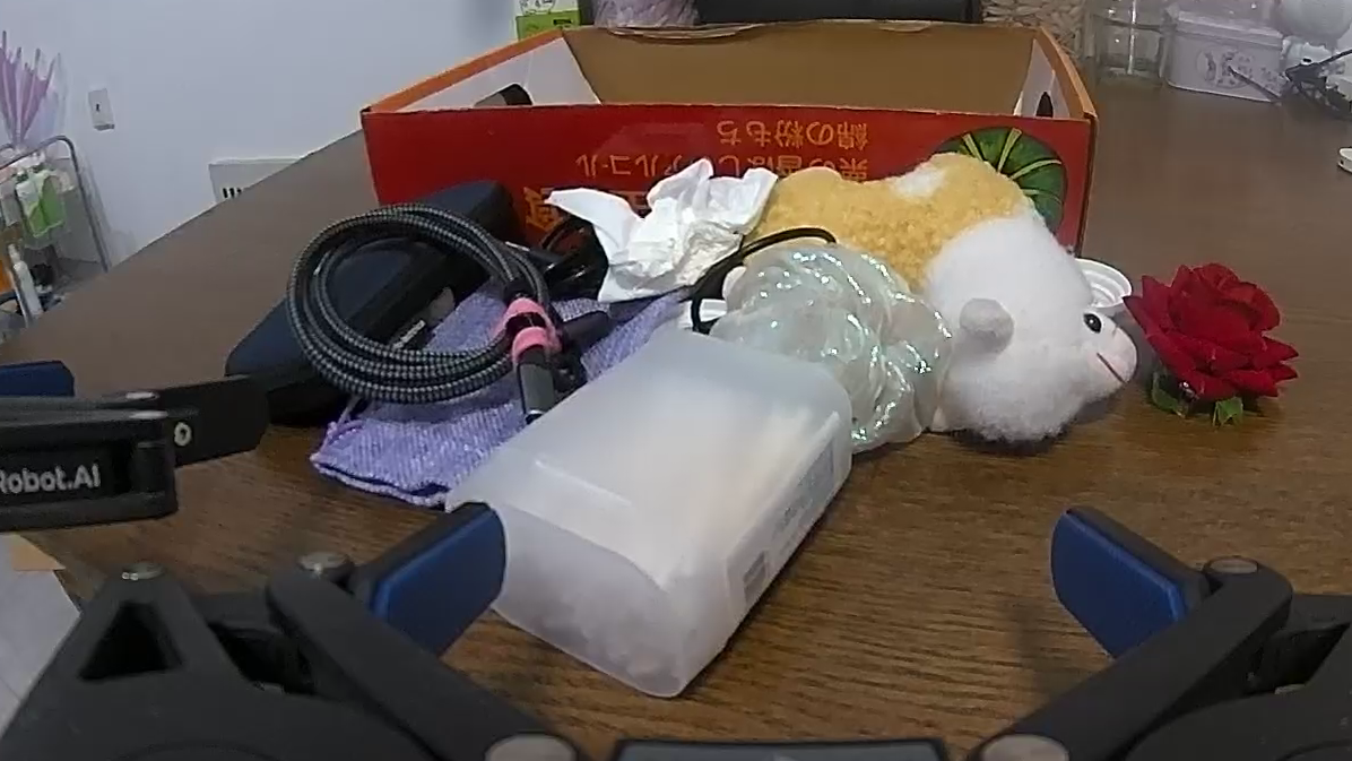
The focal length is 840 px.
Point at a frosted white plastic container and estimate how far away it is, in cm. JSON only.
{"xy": [657, 498], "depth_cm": 16.4}
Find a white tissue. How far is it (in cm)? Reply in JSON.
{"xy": [701, 217], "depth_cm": 28.7}
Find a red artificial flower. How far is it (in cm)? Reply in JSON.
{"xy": [1210, 319], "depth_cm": 24.9}
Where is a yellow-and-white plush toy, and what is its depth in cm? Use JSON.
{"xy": [964, 238], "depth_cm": 26.1}
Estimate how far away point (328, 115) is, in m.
1.109
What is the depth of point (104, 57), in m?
1.189
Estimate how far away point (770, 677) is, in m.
0.173
